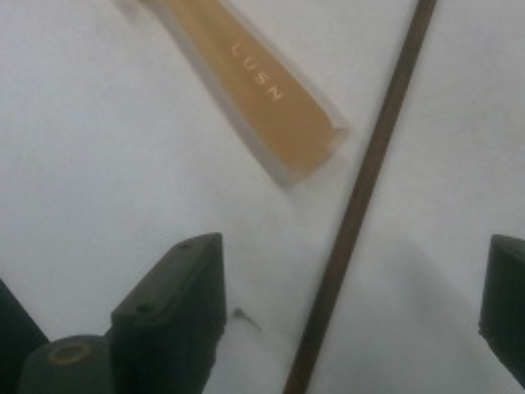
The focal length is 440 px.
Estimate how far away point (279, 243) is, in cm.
12.6
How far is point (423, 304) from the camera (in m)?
0.13
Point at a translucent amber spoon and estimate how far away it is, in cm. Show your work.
Pixel: (295, 128)
Edge pixels: (217, 80), (259, 42)
Size in pixels = √((259 − 217)² + (80 − 42)²) = 57 px
Physical size ≈ 1.5 cm
Depth = focal length × physical size / size in pixels = 440 × 1.5 / 57 = 11.6 cm
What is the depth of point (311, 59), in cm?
13.1
